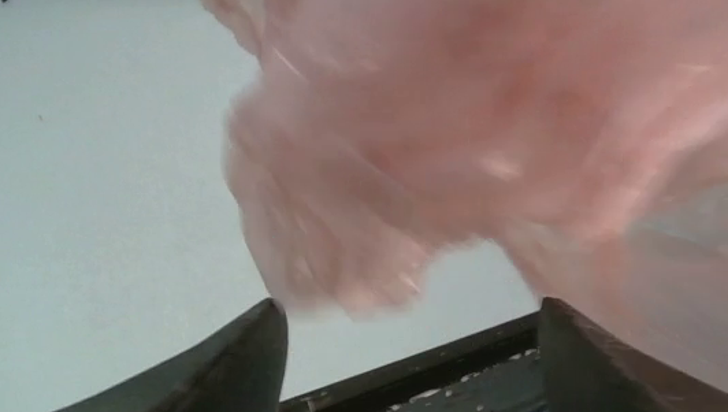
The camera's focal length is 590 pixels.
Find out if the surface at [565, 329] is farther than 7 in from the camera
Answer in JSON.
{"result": false}
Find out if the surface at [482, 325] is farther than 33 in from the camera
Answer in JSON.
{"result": false}
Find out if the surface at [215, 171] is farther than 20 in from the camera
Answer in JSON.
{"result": false}
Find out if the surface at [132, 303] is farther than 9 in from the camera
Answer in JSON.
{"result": true}
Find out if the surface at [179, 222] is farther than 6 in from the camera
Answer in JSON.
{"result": true}
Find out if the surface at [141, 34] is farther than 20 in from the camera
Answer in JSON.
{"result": false}
